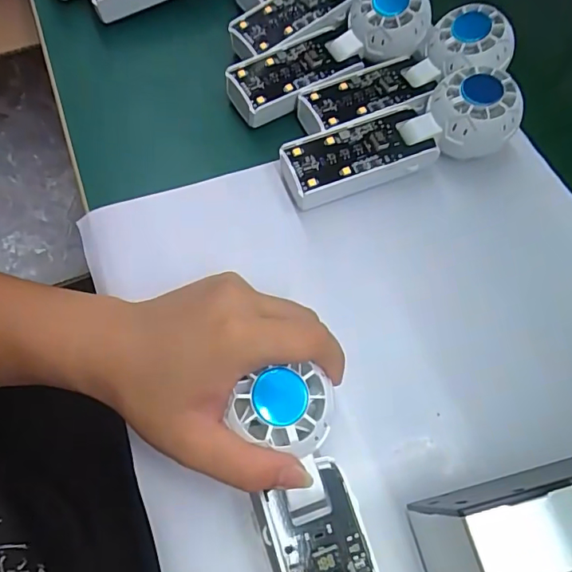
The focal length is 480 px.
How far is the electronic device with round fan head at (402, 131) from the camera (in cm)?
34.3
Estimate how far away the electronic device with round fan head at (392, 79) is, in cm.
37.1
